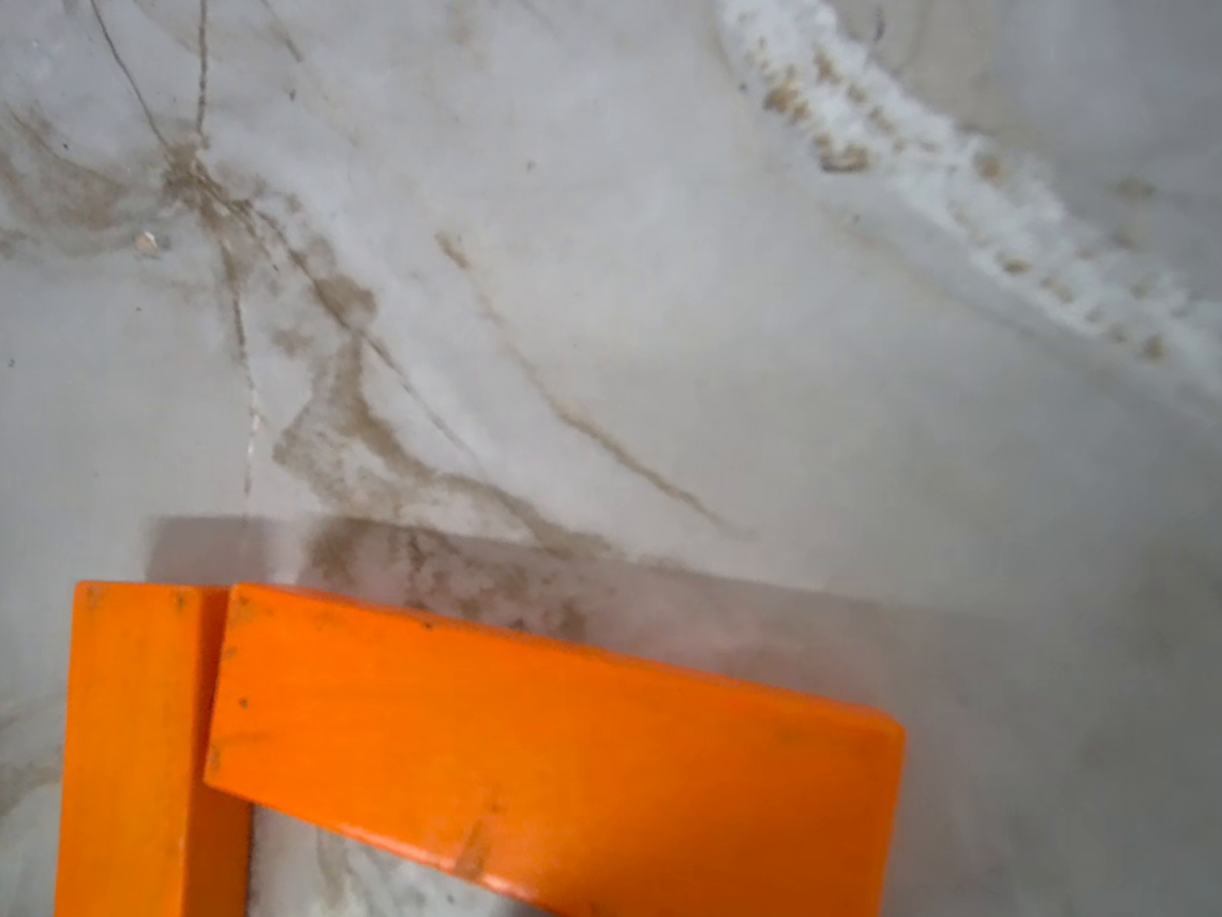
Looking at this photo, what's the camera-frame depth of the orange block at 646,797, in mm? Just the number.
81
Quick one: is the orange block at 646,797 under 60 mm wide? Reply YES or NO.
YES
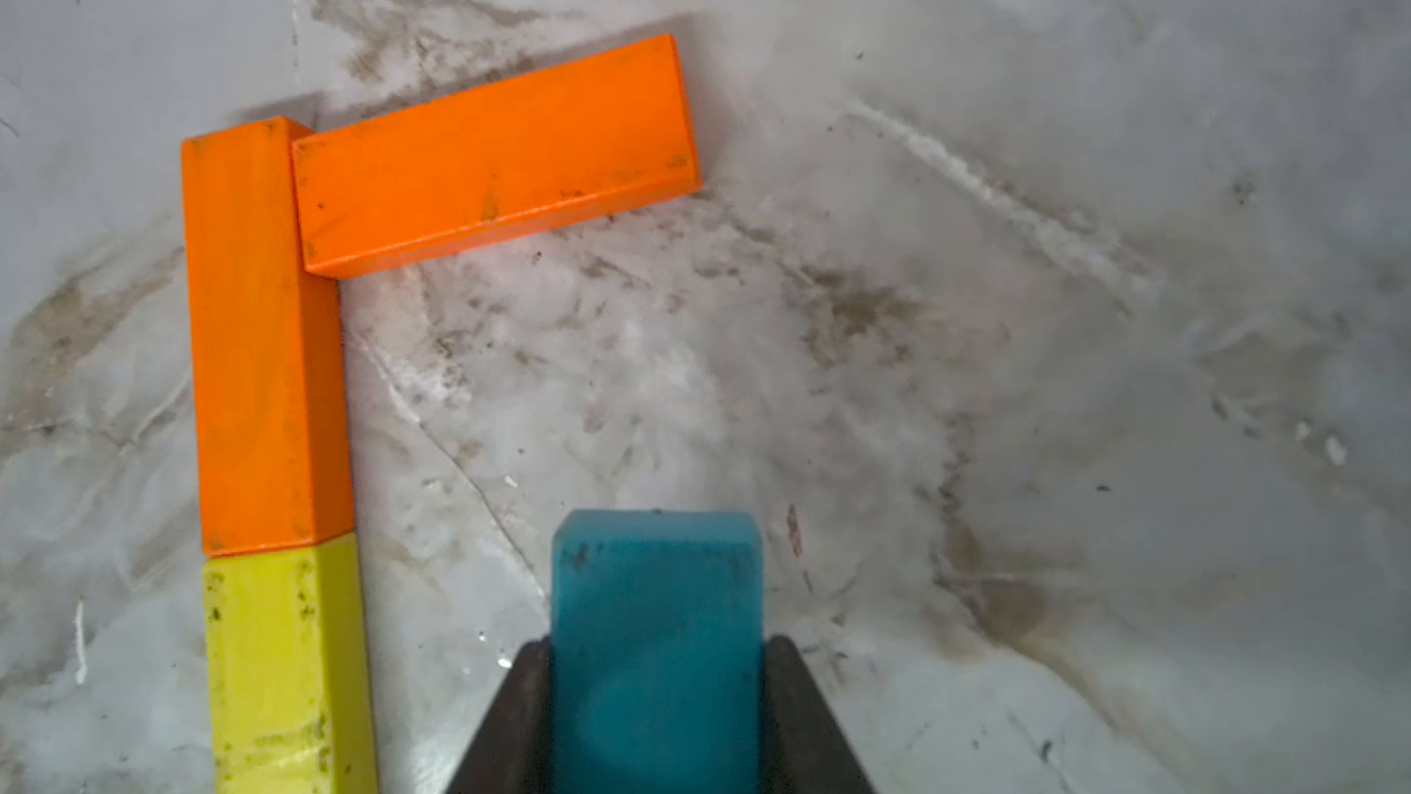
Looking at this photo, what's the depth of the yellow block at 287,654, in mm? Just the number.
136
